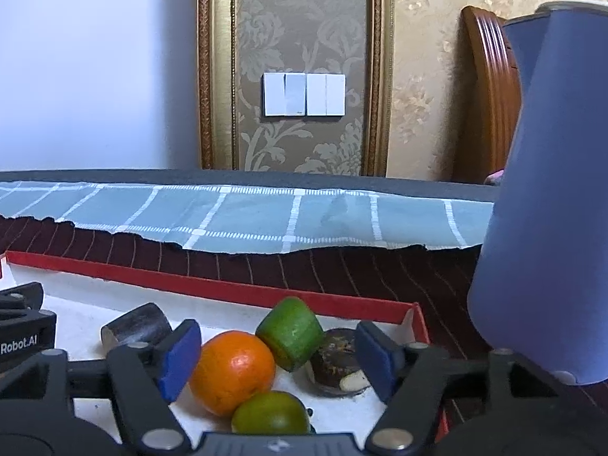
right or left: where does the blue kettle have to go to get to the cut green fruit at pixel (290, 333)?
left
For moving the dark stub to the whole green fruit at pixel (270, 413), state the direction in the image: up or down.
down
Ignoring horizontal offset, is the blue kettle down or up from the dark stub in the frame?
up
When the dark stub is moved to the whole green fruit at pixel (270, 413), does it go right or left in the photo?
right
Which way, up or down in the image, would the blue kettle have to slide to end up at the cut green fruit at pixel (290, 333)?
down
Is the 0.6 inches finger gap too small to fit the cut green fruit at pixel (290, 333)?
yes
